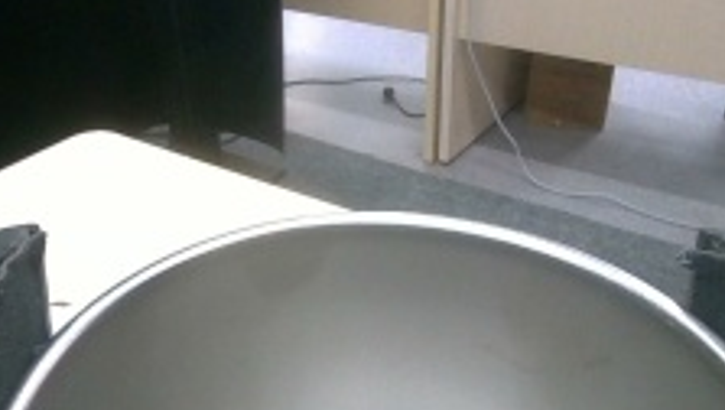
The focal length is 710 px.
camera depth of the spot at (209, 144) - 1.6 m.
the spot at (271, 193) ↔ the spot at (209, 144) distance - 1.1 m.
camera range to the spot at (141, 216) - 0.4 m.
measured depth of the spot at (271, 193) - 0.5 m.
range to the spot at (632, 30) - 1.4 m.
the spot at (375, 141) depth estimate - 1.9 m.
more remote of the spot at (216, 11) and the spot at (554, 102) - The spot at (554, 102).
